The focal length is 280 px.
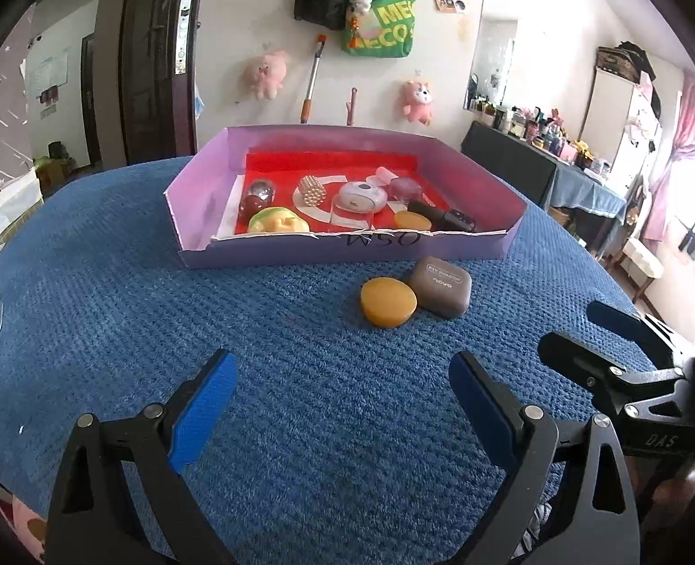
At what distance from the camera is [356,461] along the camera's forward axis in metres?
0.12

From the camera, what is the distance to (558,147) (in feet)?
4.04

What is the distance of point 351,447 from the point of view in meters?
0.12

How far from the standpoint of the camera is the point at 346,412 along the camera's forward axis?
0.441 ft

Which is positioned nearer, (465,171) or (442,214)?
(442,214)

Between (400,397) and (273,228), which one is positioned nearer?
(400,397)

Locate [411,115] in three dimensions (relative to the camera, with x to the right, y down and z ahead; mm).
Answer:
(325, -835, 1174)

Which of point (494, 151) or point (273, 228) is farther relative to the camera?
point (494, 151)

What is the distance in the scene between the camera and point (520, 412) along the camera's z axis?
0.219 ft

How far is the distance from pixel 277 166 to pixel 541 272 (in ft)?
1.18

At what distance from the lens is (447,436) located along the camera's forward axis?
0.416 ft

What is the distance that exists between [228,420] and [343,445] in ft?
0.20

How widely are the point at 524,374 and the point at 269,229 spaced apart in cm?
20.9

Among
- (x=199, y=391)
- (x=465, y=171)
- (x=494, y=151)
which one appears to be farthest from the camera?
(x=494, y=151)

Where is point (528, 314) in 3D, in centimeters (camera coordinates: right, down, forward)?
(16.0, 2.9, 20.5)

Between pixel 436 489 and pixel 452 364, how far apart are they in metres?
0.07

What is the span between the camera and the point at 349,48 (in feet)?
2.82

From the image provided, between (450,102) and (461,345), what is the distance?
5.115ft

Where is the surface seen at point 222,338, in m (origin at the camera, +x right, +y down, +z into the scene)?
(-0.077, 0.035, 0.157)

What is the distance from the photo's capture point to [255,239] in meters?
0.17

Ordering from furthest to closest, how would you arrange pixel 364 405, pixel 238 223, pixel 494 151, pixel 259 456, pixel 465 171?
pixel 494 151 → pixel 465 171 → pixel 238 223 → pixel 364 405 → pixel 259 456

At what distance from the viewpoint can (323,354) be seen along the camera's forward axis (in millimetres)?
160

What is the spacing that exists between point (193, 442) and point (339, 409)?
85 mm
